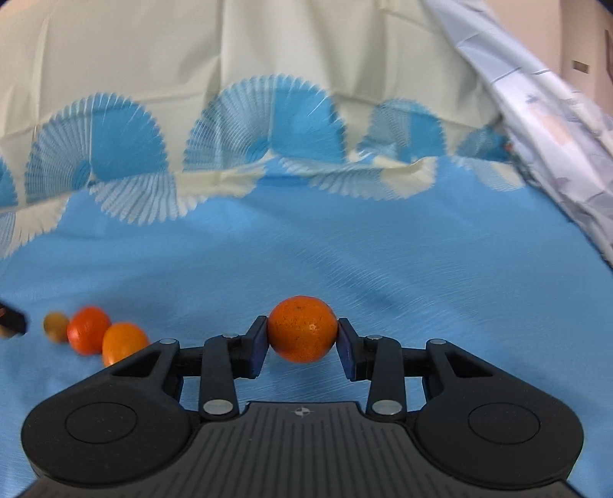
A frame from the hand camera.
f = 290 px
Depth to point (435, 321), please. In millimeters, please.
About 176 mm
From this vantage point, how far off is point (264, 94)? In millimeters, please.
About 386 mm
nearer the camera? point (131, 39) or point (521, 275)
Point (521, 275)
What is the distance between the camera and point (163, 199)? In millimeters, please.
About 329 mm
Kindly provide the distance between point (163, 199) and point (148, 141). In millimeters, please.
About 119 mm
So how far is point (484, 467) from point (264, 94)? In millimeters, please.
About 464 mm
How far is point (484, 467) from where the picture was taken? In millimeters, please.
About 33 mm
